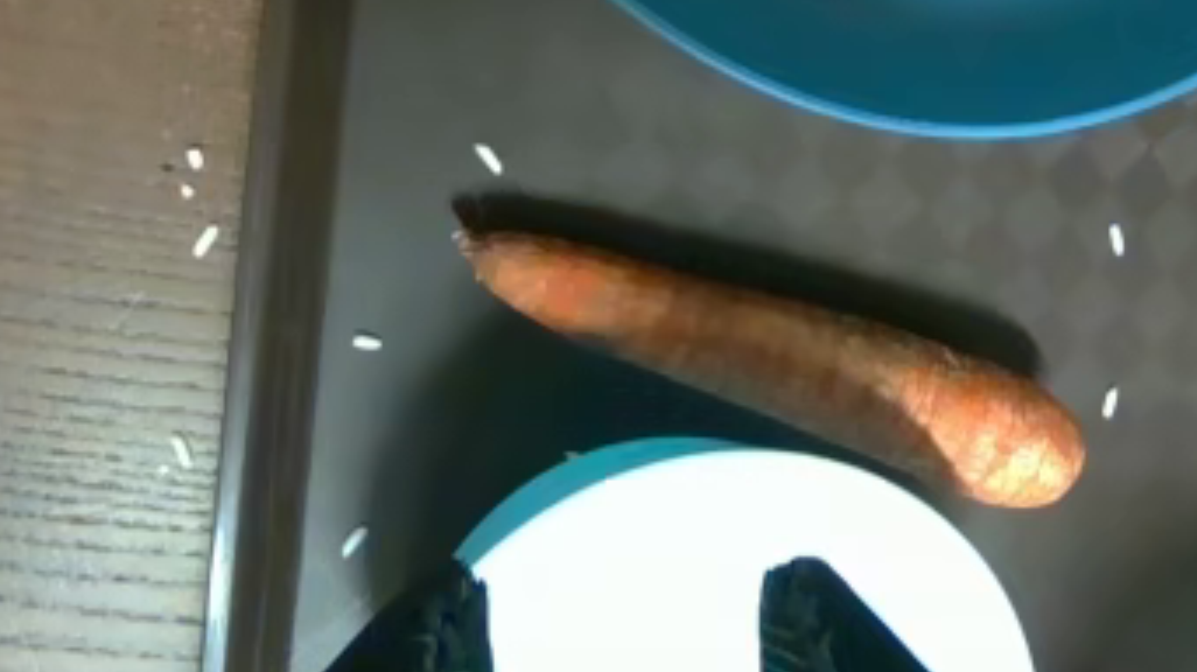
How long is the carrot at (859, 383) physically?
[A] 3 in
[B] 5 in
[B]
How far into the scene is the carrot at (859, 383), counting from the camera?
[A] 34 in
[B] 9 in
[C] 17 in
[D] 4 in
[B]
